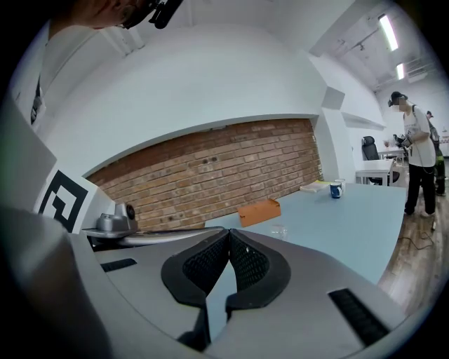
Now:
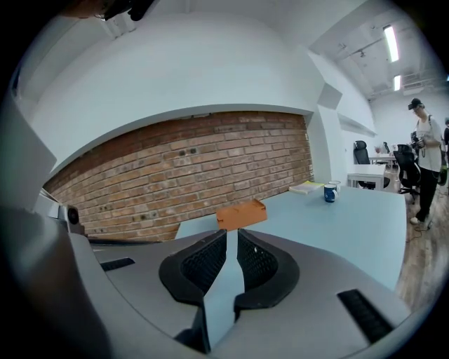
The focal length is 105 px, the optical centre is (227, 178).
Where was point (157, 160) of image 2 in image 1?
[183, 168]
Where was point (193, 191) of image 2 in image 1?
[215, 193]
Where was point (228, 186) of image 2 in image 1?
[246, 188]
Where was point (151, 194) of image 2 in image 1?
[179, 198]
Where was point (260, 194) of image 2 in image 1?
[274, 194]
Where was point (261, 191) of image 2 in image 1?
[274, 191]
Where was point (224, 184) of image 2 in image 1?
[242, 187]
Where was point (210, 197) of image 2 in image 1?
[230, 198]
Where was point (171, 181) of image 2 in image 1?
[196, 186]
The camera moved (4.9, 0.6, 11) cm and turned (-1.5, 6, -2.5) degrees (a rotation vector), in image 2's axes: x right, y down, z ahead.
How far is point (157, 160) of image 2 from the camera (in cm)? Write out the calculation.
In image 1: (183, 168)
Lens distortion: too large to triangulate
Depth ≈ 60.6 cm
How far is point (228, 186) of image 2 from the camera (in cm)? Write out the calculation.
In image 1: (246, 188)
Lens distortion: small
Without the rotation = (246, 188) rotated by (1.5, -6, 2.5) degrees = (234, 186)
Shift in x = 234 − 228 = 6 px, too small to triangulate
Depth ≈ 71.8 cm
